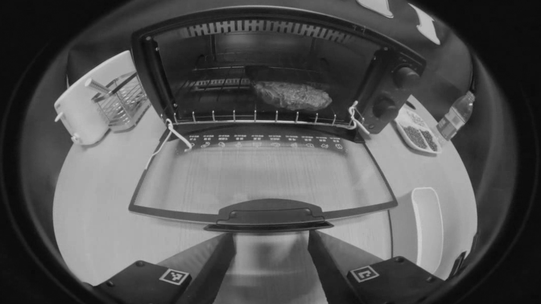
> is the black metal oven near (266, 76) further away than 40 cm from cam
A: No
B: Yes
A
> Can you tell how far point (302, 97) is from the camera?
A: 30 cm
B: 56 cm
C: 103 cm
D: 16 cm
D
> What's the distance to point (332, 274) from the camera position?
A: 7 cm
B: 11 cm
A
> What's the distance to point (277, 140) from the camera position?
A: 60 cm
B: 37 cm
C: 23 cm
C
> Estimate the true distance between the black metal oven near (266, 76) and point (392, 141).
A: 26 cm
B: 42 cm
A
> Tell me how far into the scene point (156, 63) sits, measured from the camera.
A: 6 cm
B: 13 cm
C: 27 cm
B
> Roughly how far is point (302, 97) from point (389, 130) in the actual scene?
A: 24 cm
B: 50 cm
A
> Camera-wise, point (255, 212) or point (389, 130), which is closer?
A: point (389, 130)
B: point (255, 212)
B
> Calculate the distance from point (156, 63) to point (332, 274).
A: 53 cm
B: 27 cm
B
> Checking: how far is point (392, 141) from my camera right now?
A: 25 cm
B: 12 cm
A
